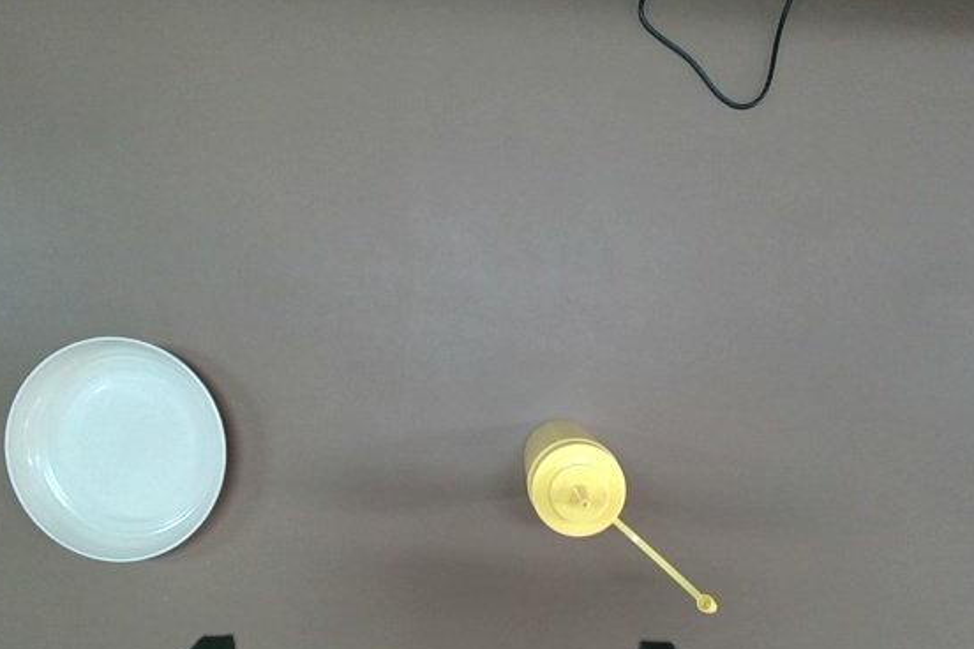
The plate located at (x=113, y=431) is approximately 19.5 centimetres in width.
